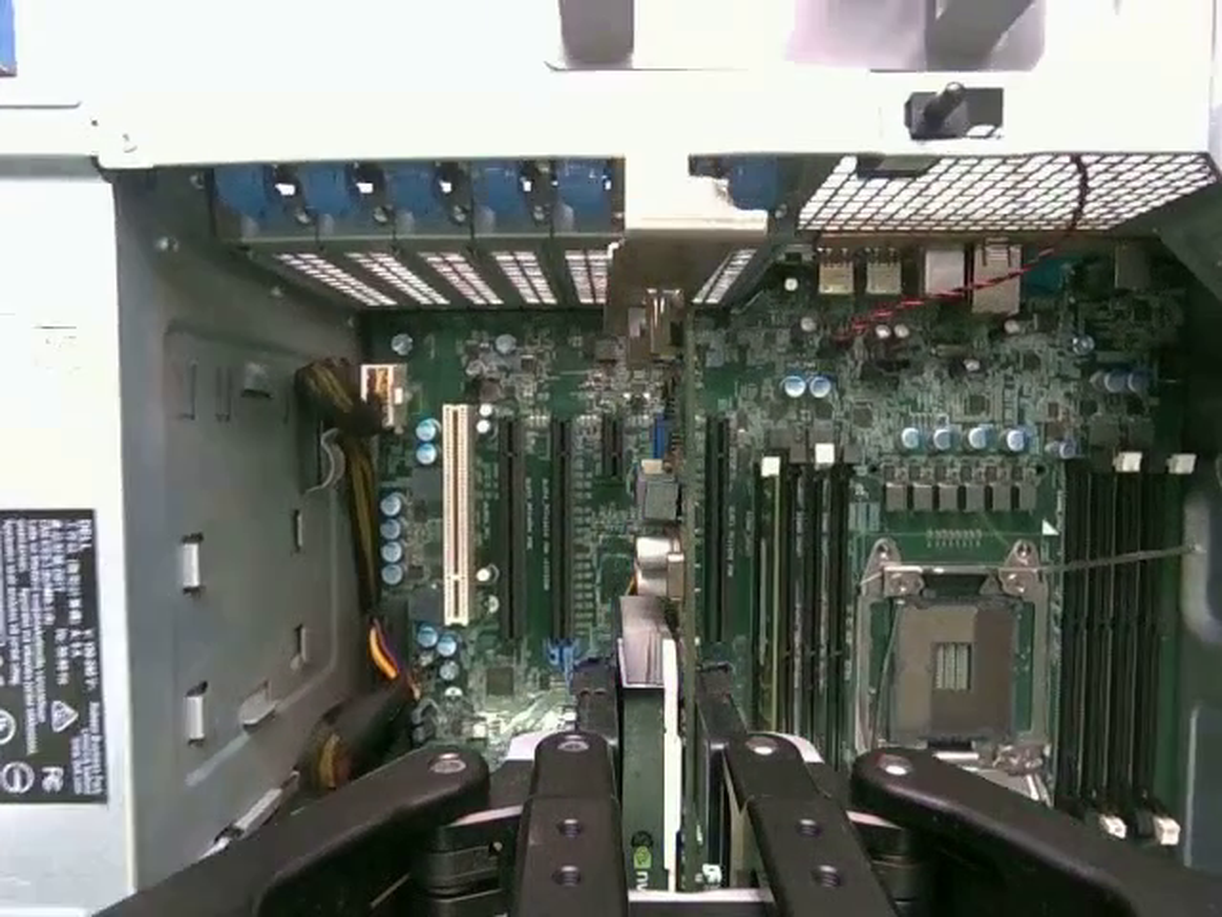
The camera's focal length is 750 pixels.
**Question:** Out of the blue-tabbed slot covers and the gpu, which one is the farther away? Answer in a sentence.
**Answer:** The blue-tabbed slot covers, I'd say.

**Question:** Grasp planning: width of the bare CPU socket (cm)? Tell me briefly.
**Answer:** About 7.6cm, judging by the image.

